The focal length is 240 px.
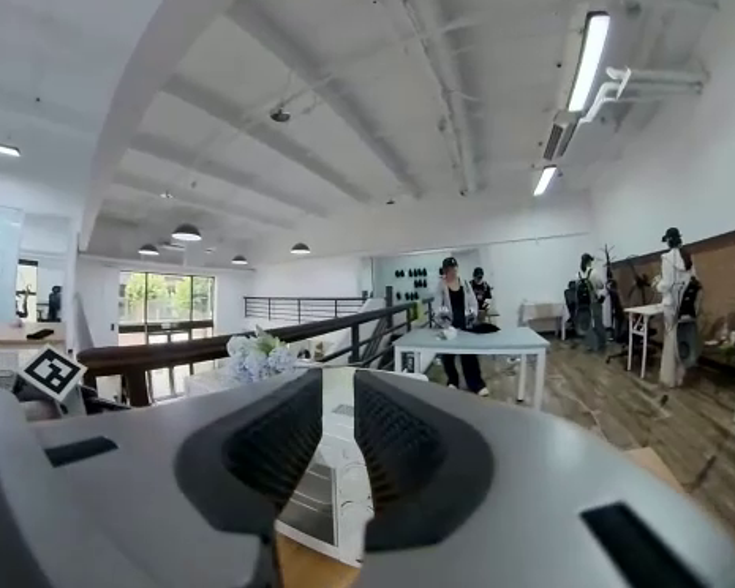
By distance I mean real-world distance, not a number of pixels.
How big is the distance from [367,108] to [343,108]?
1.160 ft

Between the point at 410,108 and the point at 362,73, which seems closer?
the point at 362,73

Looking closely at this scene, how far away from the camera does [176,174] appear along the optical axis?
3684 millimetres

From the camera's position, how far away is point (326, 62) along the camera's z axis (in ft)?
6.282

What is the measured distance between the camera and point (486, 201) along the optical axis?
5.423 meters

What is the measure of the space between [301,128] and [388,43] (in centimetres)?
202.2

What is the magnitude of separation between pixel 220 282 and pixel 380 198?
18.086ft

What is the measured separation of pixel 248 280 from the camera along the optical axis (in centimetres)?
721.8

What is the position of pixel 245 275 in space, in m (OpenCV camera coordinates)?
(-3.933, -0.519, 7.132)

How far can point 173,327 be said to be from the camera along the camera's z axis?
6.021m

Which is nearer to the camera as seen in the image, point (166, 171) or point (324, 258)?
point (166, 171)

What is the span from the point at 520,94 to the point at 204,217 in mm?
7785

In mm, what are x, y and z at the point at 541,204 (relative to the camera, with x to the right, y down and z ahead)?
(4141, -1942, 4795)

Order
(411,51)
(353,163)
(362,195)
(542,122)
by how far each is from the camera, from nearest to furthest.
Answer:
1. (411,51)
2. (542,122)
3. (353,163)
4. (362,195)

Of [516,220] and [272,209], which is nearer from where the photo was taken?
[516,220]

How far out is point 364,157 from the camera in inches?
166.28

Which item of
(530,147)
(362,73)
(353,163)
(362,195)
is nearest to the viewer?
(362,73)

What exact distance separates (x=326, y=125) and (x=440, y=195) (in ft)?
12.352

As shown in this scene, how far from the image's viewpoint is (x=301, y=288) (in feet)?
23.568

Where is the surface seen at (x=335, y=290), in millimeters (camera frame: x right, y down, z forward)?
(-923, -107, 6997)

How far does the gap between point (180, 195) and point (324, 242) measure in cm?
420.1

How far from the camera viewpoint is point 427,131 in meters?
3.339

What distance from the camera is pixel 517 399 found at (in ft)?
7.786
